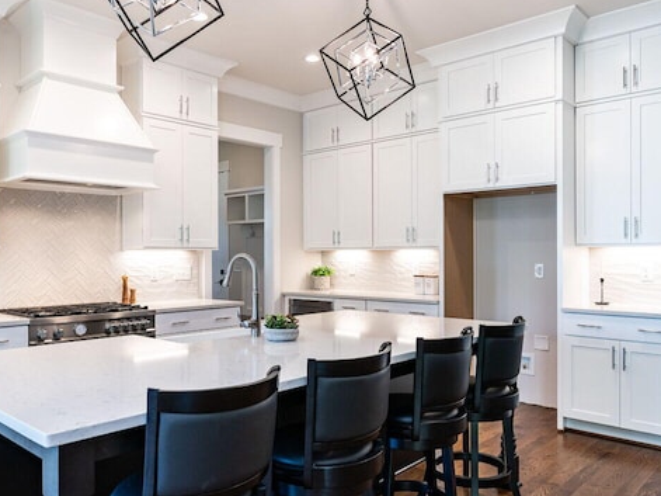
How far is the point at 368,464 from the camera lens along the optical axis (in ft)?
6.59

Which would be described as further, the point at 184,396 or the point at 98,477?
the point at 98,477

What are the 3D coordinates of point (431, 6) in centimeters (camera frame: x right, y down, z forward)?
(73, -174, 415)

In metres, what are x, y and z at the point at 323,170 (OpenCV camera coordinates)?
(-0.08, -0.85, 6.27)

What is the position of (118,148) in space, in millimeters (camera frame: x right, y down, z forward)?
(-1570, -738, 4116)

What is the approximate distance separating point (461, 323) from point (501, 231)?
2.19 metres

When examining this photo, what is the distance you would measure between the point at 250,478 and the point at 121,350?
3.58ft

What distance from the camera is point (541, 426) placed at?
15.0 ft

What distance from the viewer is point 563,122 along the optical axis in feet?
14.6

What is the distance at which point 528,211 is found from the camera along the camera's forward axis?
17.2 feet

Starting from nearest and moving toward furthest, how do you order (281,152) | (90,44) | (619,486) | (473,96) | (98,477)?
(98,477) < (619,486) < (90,44) < (473,96) < (281,152)

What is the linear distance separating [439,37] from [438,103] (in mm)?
657

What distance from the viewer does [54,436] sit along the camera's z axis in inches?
52.6

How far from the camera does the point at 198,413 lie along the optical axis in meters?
1.43

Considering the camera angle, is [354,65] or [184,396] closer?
[184,396]

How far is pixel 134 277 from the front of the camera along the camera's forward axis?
16.0 ft

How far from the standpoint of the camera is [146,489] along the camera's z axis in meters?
1.42

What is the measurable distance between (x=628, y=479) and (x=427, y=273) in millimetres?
2640

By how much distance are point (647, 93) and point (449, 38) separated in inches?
61.0

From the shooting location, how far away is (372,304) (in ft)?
18.1

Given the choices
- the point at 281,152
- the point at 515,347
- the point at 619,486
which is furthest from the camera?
the point at 281,152

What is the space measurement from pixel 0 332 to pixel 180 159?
2042 mm

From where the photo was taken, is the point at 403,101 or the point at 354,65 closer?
the point at 354,65
